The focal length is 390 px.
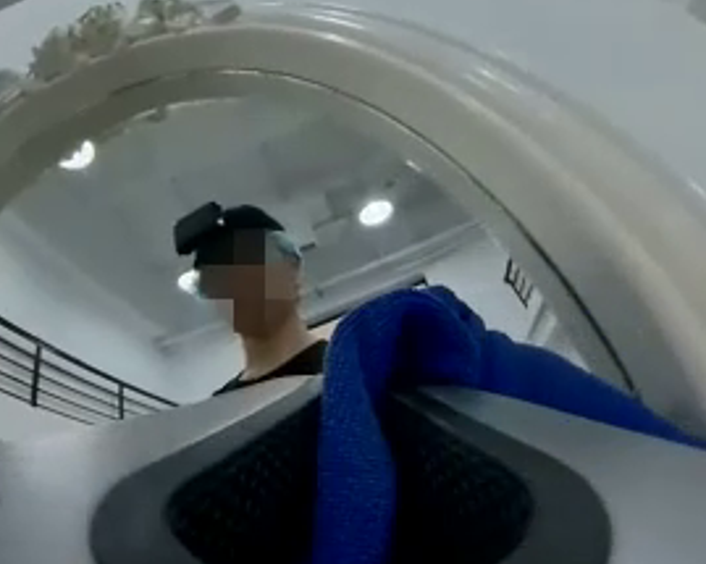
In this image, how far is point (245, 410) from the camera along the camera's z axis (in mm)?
93

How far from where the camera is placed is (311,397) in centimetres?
10.1

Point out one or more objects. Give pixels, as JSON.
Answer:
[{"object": "cloth", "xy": [345, 546]}]

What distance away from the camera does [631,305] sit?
0.113 m

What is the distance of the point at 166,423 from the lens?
0.270 ft

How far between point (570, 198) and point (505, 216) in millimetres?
36

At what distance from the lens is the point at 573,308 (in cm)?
13.9

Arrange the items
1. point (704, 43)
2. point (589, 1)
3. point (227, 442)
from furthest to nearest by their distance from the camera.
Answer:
point (589, 1) > point (704, 43) > point (227, 442)

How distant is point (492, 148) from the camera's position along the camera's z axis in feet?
0.478

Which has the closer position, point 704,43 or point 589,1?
point 704,43

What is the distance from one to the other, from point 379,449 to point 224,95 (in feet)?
0.914

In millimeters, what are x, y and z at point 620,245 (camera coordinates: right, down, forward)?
(84, -8, 111)

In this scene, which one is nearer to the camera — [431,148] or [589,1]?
[431,148]

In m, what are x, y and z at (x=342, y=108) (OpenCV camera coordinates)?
(-0.007, -0.103, 0.221)

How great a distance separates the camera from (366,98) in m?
0.200

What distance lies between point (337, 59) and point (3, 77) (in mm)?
311

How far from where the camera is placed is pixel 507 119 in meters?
0.138

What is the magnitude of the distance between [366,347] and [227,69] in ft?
0.808
